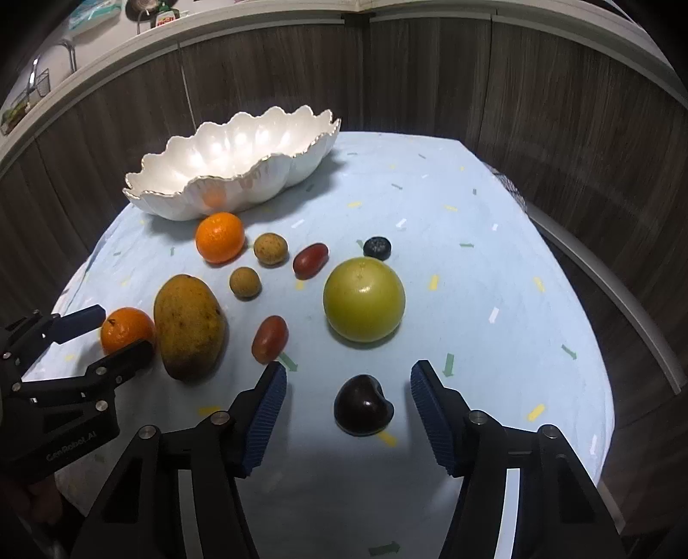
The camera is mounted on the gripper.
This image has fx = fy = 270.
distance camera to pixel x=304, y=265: 18.8 centimetres.
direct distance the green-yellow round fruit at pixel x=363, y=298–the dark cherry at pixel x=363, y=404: 5.2 centimetres.
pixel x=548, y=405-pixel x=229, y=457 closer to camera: Pixel x=229, y=457.
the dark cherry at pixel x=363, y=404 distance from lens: 11.3 centimetres.
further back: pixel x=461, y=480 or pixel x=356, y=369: Pixel x=356, y=369.
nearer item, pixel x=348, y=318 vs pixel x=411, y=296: Pixel x=348, y=318.
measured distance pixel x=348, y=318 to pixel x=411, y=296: 6.1 centimetres.
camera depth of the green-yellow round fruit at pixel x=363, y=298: 13.3 centimetres.
